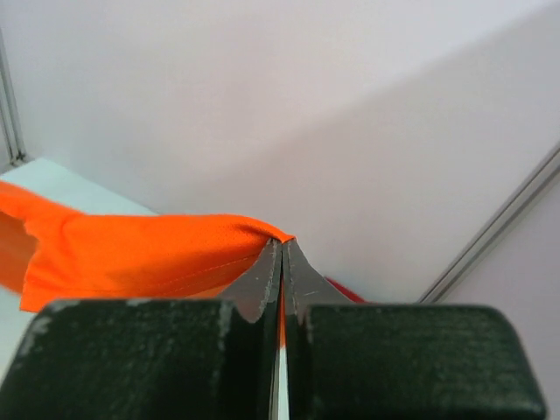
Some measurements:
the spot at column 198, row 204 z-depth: 91 centimeters
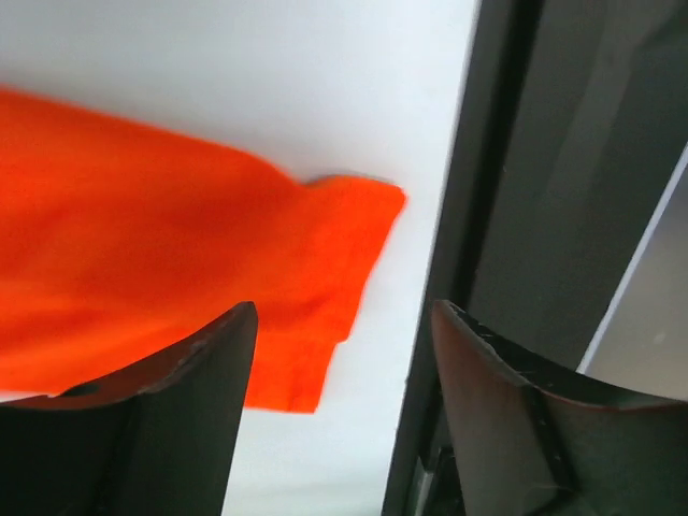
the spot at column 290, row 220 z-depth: 23 centimeters
